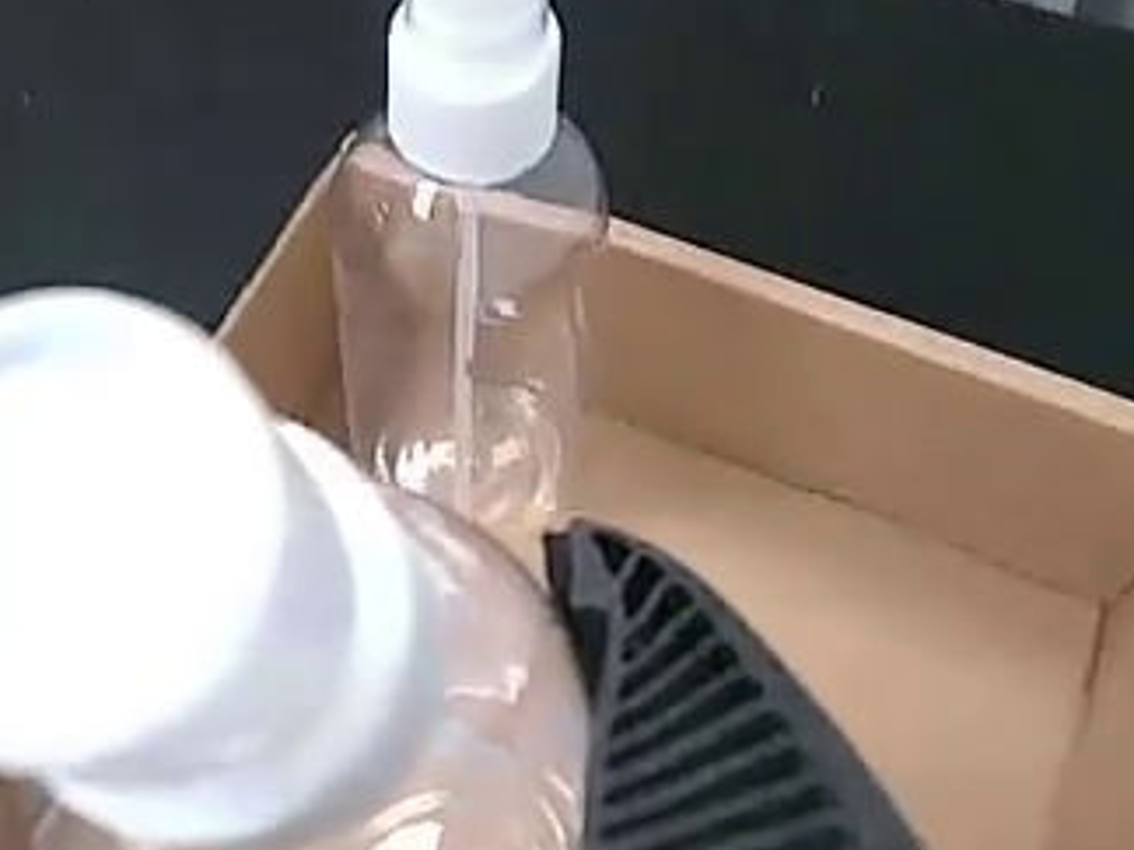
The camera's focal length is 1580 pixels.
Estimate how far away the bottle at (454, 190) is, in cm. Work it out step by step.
Physical size ≈ 4.0 cm
Edge pixels: (334, 190), (603, 190)
Apparent size = 603 - 334 = 269 px
Depth = focal length × physical size / apparent size = 1580 × 4.0 / 269 = 23.5 cm
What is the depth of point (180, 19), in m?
0.365
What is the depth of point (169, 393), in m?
0.076
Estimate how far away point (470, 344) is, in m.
0.245
